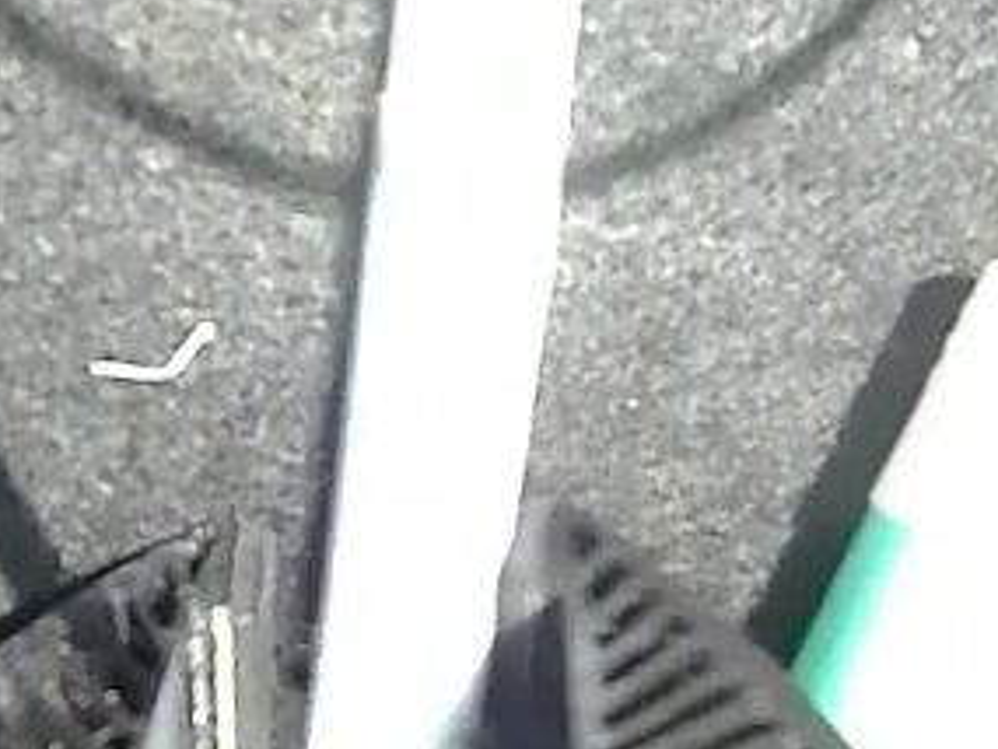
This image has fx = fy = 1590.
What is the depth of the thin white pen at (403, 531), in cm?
12.2
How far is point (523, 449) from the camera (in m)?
0.122
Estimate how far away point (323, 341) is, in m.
0.124
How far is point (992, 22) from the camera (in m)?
0.125
